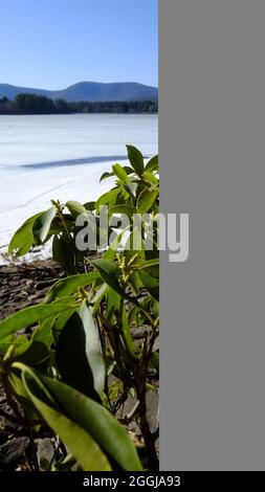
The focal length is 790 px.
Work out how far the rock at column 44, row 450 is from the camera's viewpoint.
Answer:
199.0 cm
